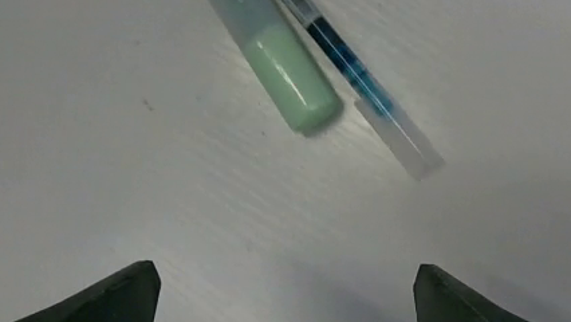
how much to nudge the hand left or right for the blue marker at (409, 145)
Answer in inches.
right by 2.0
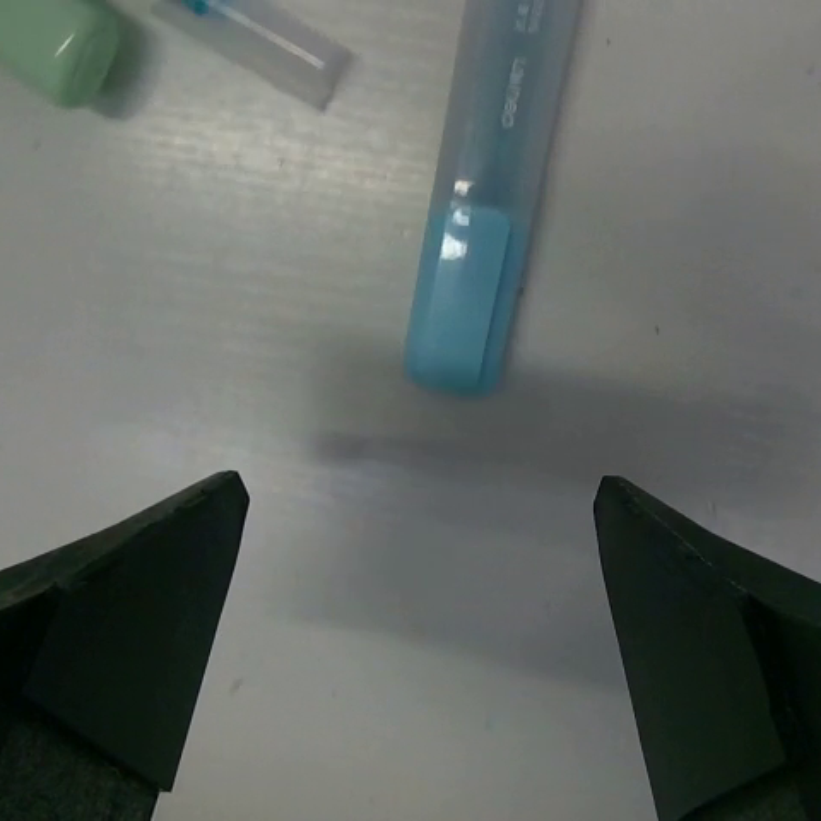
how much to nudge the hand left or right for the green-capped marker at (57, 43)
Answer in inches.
left by 3.1
